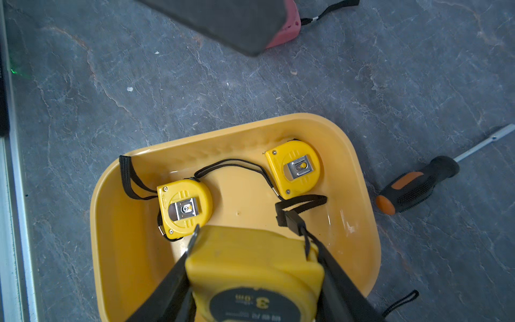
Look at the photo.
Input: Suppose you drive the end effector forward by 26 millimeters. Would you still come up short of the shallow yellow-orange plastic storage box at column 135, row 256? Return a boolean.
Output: True
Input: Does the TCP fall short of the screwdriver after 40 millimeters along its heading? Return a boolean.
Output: True
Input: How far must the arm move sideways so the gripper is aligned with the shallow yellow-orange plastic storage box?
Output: Left 124 millimeters
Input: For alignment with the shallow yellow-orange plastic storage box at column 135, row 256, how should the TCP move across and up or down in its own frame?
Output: Left 124 millimeters / down 82 millimeters
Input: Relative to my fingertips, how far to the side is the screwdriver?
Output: Right 168 millimeters
